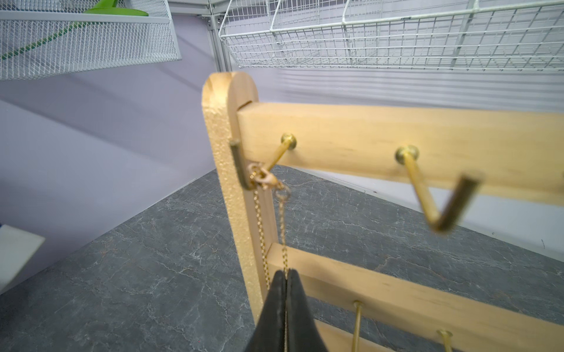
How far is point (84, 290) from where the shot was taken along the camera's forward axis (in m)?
0.32

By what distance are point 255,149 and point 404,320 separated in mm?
113

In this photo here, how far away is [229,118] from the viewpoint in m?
0.07

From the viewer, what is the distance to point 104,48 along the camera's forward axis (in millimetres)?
273

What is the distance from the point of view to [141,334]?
0.26m

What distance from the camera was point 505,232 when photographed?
1.134 ft

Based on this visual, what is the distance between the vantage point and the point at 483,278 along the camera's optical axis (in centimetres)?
28.4

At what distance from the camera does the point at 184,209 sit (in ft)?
1.50

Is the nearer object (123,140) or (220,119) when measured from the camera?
(220,119)

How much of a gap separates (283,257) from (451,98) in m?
0.38

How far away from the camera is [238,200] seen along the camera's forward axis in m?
0.10

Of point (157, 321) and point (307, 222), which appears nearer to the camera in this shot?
point (157, 321)

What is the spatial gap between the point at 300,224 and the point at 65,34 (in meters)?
0.42

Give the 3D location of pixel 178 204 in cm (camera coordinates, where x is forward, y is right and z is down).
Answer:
(47.1, -25.0, 7.5)

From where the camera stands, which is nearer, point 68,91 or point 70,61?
point 70,61

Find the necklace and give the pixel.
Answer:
(282, 225)

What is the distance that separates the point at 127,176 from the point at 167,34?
31.4 centimetres

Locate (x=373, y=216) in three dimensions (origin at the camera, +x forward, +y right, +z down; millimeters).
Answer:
(396, 180, 85)
